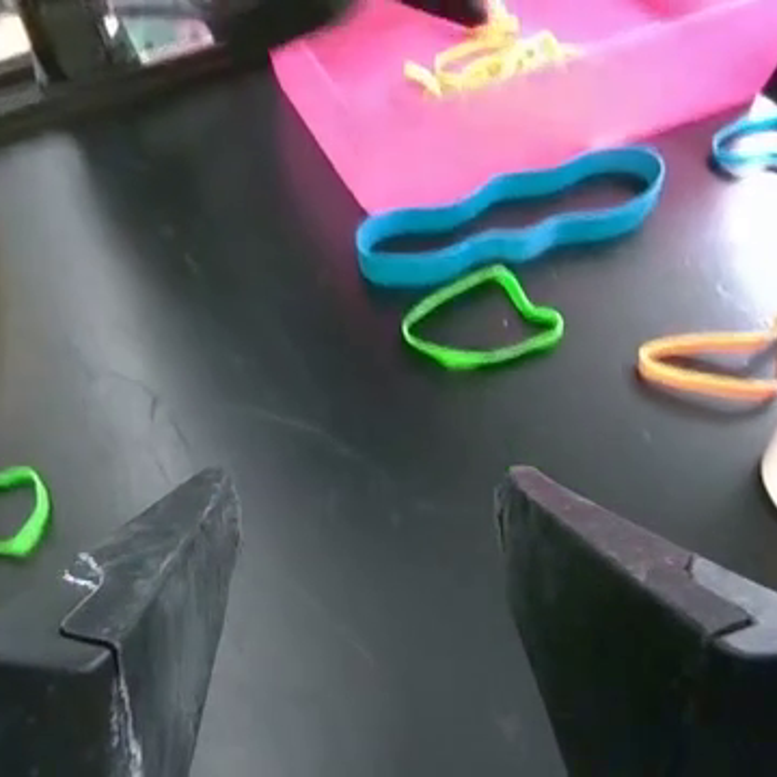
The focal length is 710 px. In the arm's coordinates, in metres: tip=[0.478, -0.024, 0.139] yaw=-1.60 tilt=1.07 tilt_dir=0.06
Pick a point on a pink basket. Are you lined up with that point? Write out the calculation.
Pink basket: at (676, 61)
Going straight down, the gripper lands at: (411, 732)
Gap right in the picture ≈ 0.153 m
Gap up in the picture ≈ 0.281 m
Picture right, in the arm's axes = (cos(yaw), sin(yaw)) = (cos(-1.60), sin(-1.60)) = (-0.029, -1.000)
Picture up, in the arm's axes = (-sin(yaw), cos(yaw)) = (1.000, -0.029)
Move = gap right × picture right + gap up × picture up = 0.153 × (-0.029, -1.000) + 0.281 × (1.000, -0.029) = (0.277, -0.161) m
New position = tip + move = (0.478, -0.024) + (0.277, -0.161) = (0.755, -0.185) m
Distance to move = √(0.277² + (-0.161)²) = 0.320 m
Lined up (within 0.02 m)? 0.320 ≥ 0.02, so no
